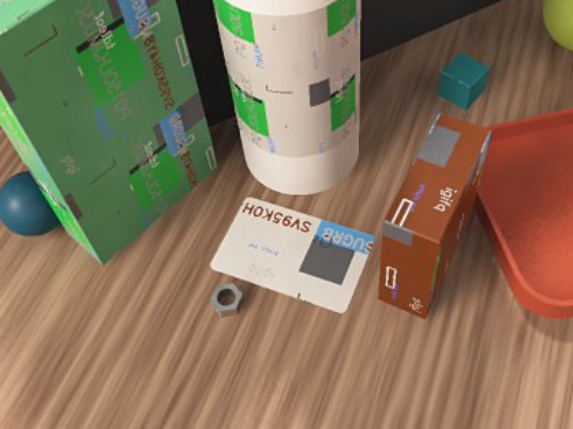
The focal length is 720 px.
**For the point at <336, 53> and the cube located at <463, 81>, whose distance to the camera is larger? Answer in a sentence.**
The cube located at <463, 81> lies farther out.

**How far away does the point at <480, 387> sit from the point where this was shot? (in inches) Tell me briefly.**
Around 15.1 in.

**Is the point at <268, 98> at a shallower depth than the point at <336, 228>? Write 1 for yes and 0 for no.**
1

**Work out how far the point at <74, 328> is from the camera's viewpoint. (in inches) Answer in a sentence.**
Its depth is about 16.5 in.

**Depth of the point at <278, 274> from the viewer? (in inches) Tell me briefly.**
16.8 in, roughly.

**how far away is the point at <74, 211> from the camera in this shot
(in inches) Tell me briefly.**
15.4 in.

